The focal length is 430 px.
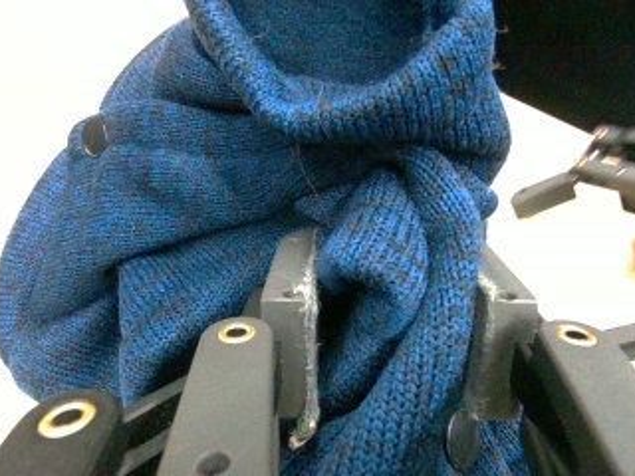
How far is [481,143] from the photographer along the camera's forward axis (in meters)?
0.085

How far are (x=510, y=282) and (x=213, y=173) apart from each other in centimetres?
6.6

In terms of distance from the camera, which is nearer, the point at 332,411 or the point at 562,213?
the point at 332,411

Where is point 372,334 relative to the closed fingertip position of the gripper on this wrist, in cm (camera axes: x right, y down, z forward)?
(-0.6, 1.1, -3.1)

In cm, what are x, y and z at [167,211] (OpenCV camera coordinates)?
(-3.3, -0.6, 9.7)

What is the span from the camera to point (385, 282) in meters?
0.076

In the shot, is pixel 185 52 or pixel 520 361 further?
pixel 185 52

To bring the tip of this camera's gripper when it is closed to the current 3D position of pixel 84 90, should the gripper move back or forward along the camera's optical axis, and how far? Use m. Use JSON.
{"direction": "forward", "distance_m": 0.179}

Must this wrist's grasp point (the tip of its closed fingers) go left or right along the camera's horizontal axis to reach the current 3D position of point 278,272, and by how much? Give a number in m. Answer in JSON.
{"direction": "left", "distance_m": 0.023}

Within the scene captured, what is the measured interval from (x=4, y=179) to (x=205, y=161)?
8.13 inches

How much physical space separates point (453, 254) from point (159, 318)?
2.41 inches

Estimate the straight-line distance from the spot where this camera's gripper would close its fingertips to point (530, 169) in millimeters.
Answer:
267

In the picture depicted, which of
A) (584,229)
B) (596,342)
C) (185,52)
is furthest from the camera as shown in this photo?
(584,229)

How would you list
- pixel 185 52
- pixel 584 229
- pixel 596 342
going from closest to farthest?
pixel 596 342 < pixel 185 52 < pixel 584 229

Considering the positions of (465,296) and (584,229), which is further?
(584,229)

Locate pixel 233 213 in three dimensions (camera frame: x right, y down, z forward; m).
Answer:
(-0.019, -0.005, 0.097)

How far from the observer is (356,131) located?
0.081 metres

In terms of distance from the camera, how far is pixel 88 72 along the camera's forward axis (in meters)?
0.302

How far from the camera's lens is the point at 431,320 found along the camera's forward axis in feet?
0.252

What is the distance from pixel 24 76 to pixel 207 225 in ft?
0.900

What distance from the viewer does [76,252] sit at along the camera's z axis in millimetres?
99

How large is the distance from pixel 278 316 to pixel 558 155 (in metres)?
0.344

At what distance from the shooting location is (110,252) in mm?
97

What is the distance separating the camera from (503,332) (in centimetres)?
7.5

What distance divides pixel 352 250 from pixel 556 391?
39mm

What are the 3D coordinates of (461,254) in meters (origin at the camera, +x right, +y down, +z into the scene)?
(0.027, 0.003, 0.080)

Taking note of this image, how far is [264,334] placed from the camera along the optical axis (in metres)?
0.071
